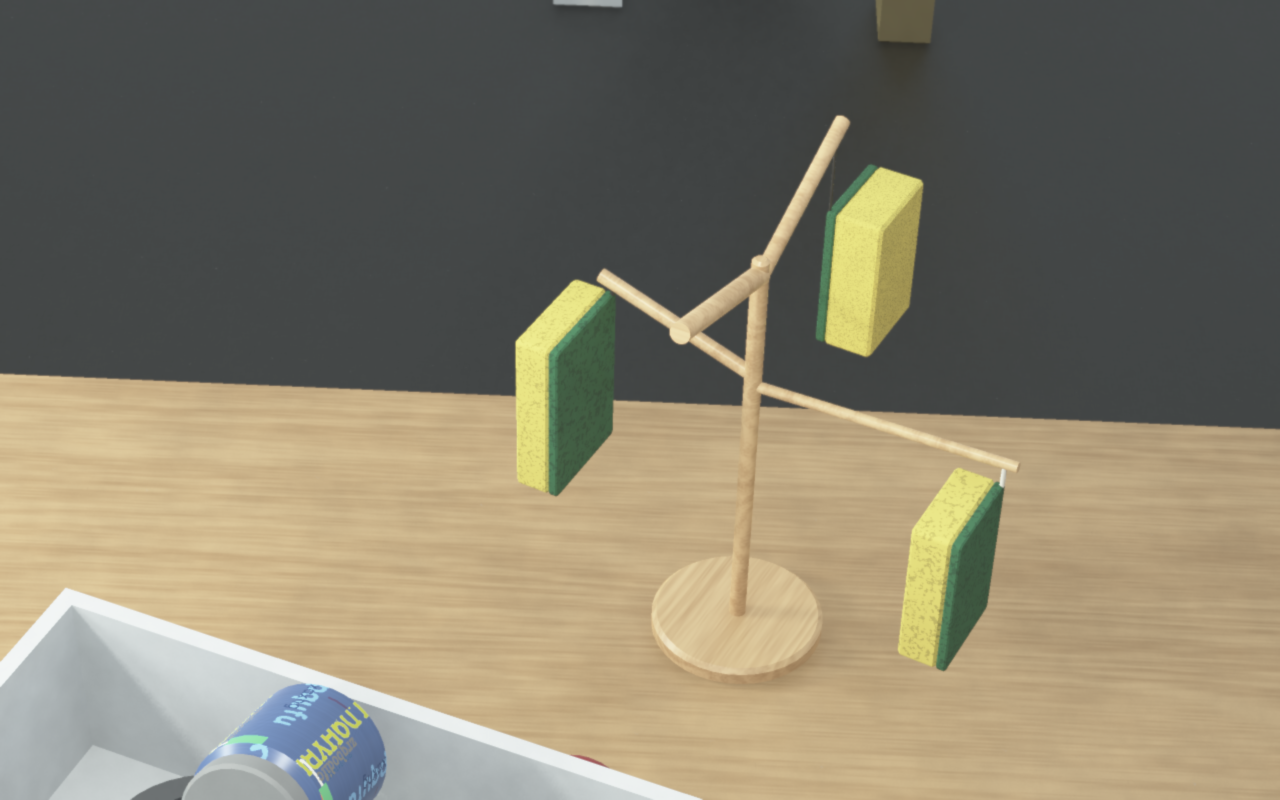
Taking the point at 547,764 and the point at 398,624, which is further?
the point at 398,624

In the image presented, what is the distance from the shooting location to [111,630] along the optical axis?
1521mm

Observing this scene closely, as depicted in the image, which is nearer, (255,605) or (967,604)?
(967,604)

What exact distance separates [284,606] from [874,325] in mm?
421

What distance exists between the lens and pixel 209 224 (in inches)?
141.18

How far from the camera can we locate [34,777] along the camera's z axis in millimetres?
1536

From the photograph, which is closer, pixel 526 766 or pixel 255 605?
pixel 526 766

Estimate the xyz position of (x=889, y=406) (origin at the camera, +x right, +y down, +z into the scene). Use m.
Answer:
(0.315, 0.008, 3.319)

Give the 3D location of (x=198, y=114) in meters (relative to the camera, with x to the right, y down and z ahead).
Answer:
(-0.637, -0.412, 3.797)

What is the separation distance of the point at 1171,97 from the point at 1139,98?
1.91 inches

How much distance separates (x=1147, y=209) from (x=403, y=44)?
1.14 meters

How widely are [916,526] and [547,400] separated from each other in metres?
0.23

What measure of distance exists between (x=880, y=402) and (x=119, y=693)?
1.88m

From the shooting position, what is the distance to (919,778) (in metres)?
1.60

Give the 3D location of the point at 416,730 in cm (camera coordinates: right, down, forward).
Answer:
(-12.4, 18.4, 146.3)

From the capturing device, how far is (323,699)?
142.4 centimetres

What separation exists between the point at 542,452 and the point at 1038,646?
35.3cm

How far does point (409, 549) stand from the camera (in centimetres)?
174.3

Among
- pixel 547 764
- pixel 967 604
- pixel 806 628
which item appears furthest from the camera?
pixel 806 628

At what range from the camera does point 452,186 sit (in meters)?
3.67

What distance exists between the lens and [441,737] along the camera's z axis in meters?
1.46

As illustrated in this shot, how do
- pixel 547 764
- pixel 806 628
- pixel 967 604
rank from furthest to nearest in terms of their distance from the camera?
pixel 806 628 → pixel 967 604 → pixel 547 764

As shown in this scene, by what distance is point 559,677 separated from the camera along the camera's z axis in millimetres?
1655
